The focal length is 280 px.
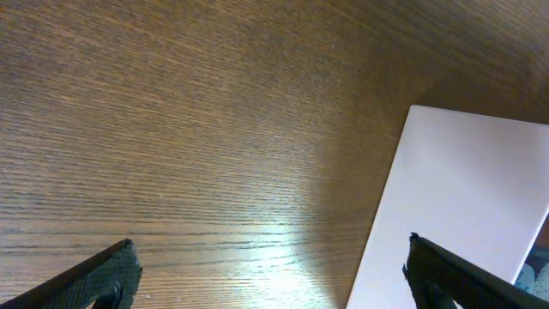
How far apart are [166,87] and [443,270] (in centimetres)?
13.5

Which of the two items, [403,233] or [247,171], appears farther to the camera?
[403,233]

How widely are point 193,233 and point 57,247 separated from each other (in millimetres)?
67

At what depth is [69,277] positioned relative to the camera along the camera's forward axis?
6.7 cm

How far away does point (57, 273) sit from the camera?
0.470 feet

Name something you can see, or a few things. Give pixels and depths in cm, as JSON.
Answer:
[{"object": "container", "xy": [463, 202], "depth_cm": 16.1}]

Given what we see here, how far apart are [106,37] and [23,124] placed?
53 mm

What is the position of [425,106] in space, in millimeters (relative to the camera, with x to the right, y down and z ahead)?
(104, -34, 192)

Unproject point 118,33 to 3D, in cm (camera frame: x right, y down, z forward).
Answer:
(-7.1, -5.5, 12.4)

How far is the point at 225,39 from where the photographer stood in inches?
5.59

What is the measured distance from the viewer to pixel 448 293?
0.074 metres

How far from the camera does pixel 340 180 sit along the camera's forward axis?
197 mm

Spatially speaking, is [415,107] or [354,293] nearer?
[415,107]

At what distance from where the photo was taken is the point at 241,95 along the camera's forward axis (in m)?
0.153

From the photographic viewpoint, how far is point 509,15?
21.5 cm

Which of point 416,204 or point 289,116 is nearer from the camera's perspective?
point 289,116

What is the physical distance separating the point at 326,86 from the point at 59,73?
0.136m

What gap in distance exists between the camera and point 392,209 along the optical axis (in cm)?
20.7
